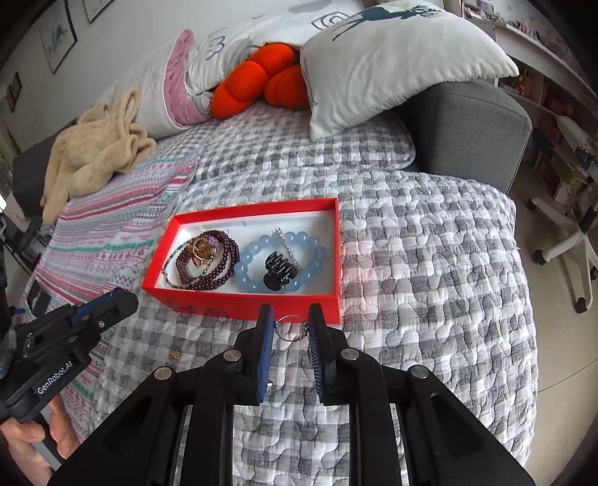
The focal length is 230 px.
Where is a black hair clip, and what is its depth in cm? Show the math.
Pixel: (281, 270)
Edge pixels: (265, 259), (287, 284)
Apparent span = √((287 − 265)² + (284 − 259)²) = 33 px
Real span ≈ 2.3 cm
Depth = focal length × real span ÷ apparent span = 230 × 2.3 ÷ 33 = 16.0 cm
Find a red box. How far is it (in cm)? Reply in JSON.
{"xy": [212, 303], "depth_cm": 18.1}
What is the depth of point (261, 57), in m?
0.48
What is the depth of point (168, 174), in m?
0.53
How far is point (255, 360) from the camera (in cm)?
7.8
